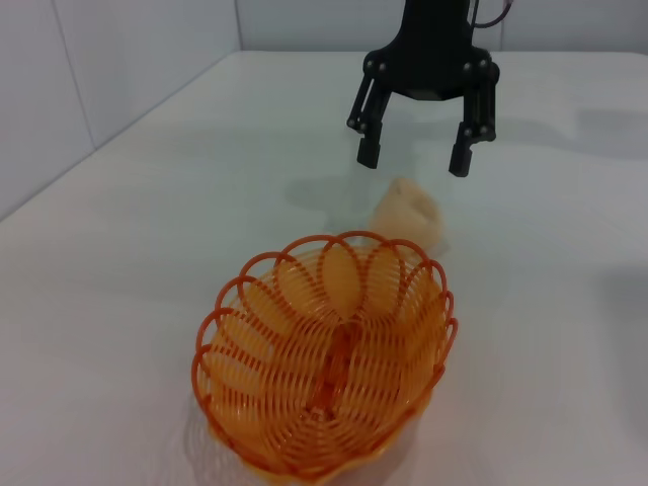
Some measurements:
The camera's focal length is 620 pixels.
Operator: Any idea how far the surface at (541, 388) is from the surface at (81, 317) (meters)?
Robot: It's about 0.297 meters.
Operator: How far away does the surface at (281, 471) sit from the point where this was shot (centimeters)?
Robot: I'd estimate 26.1 centimeters.
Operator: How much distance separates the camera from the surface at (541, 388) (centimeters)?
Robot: It's 34.3 centimeters away.
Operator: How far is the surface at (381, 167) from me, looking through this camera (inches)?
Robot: About 23.2 inches.
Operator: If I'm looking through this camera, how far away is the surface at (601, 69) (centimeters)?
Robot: It's 77.3 centimeters away.
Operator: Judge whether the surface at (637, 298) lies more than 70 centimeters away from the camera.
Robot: no
